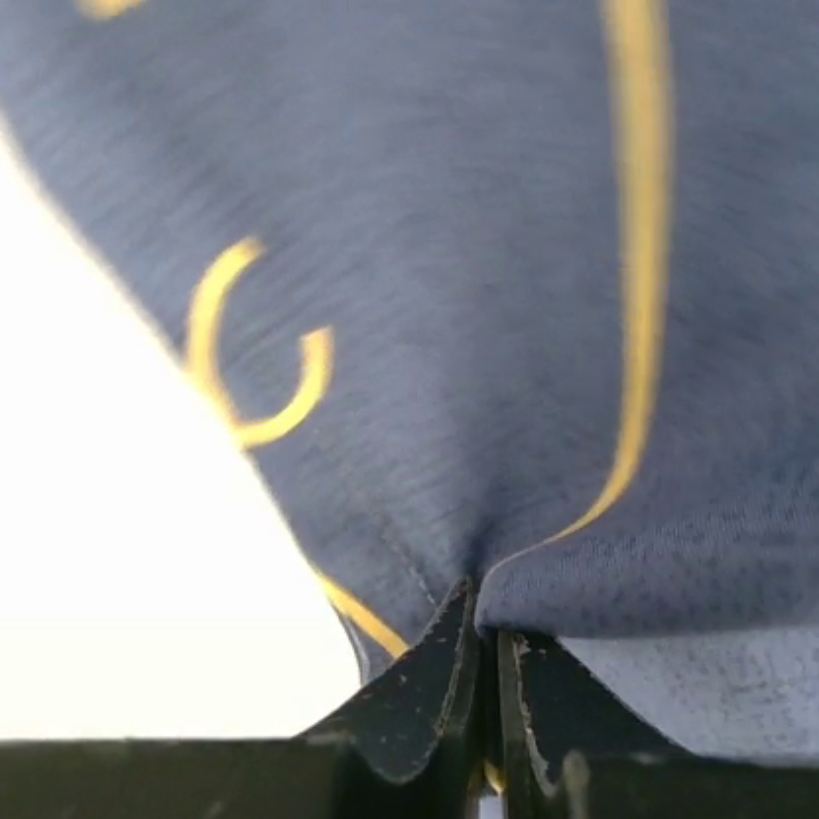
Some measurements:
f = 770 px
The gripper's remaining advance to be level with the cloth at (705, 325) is 0.3 inches.
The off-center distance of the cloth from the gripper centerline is 1.2 inches to the right.
